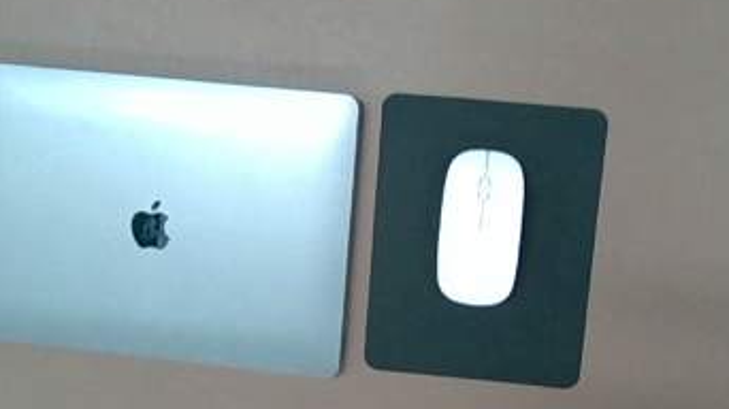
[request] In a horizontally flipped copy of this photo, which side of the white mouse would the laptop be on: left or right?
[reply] Right
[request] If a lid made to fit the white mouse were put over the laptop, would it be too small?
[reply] Yes
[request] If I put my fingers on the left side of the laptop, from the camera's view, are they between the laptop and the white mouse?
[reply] No
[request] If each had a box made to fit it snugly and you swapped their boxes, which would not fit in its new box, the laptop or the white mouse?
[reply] The laptop
